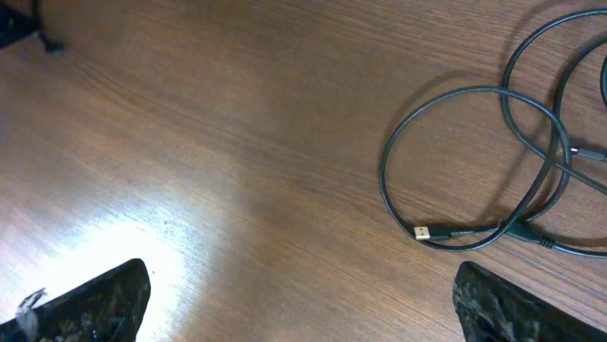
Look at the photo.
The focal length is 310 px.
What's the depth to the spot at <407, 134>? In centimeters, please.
Maybe 31.3 cm.
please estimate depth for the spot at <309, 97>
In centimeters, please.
About 34.4 cm from the camera.
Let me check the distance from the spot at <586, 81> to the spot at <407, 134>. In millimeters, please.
Straight line: 159 mm.
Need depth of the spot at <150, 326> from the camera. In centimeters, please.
It's roughly 38.2 cm from the lens.
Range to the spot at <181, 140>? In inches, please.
15.2 in, roughly.
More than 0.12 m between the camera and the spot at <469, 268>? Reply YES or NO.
NO
